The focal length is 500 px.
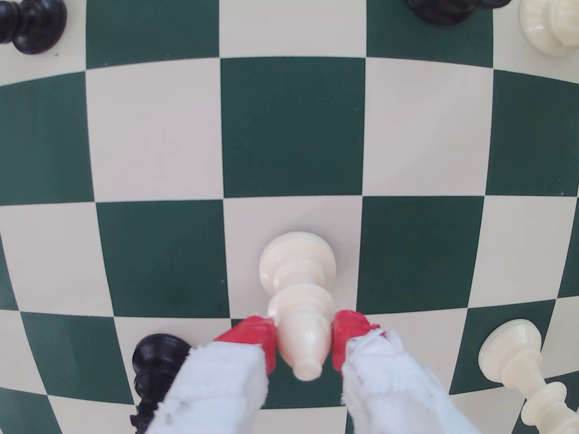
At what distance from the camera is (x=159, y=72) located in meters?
0.121

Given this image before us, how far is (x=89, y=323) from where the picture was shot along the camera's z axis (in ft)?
0.474

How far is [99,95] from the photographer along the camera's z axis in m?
0.122

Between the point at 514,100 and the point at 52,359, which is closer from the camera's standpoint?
the point at 514,100

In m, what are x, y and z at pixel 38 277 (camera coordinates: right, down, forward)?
(-0.080, 0.019, 0.139)

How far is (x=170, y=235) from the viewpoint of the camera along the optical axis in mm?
136

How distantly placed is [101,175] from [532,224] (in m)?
0.129

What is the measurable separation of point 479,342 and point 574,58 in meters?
0.100

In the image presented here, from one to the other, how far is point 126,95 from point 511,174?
4.35 inches

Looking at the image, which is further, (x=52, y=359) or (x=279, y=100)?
(x=52, y=359)

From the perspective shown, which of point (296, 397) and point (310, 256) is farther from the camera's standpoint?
point (296, 397)

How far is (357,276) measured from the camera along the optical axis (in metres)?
0.141

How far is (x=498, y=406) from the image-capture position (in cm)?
16.3

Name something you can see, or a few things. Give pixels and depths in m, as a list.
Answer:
- pale cream square (242,259): 0.139 m

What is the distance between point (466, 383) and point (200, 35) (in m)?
0.142

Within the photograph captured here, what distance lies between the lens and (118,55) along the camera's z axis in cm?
11.8

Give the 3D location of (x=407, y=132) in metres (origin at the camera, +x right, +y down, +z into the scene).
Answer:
(0.031, -0.023, 0.128)

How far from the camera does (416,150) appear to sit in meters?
0.130
